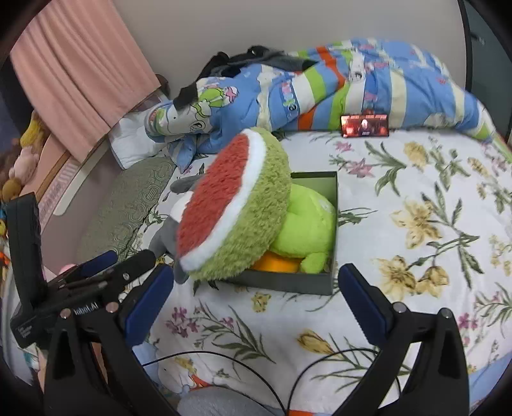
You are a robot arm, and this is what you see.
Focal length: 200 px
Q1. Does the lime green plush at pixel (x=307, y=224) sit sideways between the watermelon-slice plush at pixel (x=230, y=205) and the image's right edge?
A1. yes

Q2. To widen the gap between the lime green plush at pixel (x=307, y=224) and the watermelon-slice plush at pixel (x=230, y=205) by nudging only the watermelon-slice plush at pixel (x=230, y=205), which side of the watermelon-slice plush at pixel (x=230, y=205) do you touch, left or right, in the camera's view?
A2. right

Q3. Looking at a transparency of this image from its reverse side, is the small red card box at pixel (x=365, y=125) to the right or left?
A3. left

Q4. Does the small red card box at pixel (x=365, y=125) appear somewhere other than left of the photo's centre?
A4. yes

